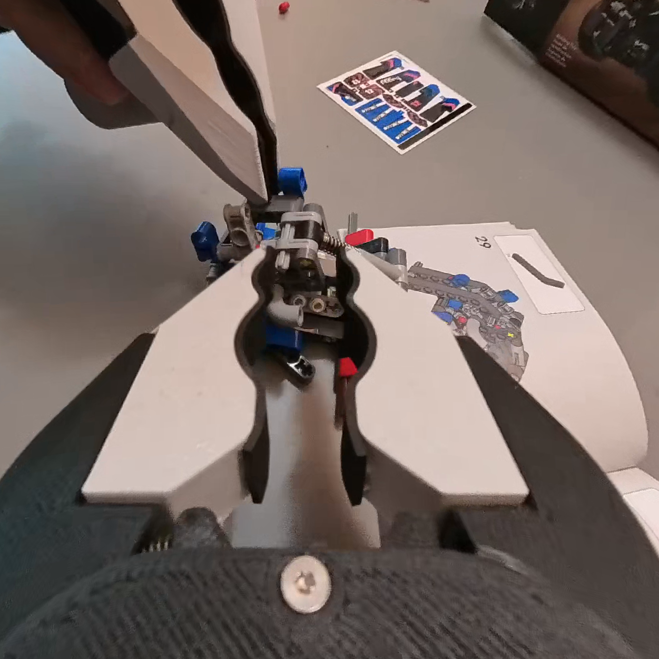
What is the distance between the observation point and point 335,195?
23.6 centimetres

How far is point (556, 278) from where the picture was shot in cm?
22.5

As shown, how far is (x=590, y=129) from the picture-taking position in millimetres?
307

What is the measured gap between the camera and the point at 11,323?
17.0 centimetres

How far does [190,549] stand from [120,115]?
5.47 inches

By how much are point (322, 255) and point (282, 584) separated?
117 millimetres

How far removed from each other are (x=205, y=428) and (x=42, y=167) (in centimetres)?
21.0

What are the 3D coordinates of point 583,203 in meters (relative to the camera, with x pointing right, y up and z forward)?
(0.157, 0.081, 0.270)

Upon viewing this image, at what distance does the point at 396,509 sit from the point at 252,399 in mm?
31

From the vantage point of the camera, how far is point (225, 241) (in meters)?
0.165

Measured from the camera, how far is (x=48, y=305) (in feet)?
0.580

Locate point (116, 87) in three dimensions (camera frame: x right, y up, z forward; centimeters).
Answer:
(-6.5, 7.3, 11.6)

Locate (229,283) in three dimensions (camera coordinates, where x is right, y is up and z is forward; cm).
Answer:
(-2.7, 1.3, 10.8)

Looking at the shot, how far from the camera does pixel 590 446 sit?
18.9 cm

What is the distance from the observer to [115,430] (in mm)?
72

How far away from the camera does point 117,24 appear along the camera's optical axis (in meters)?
0.095
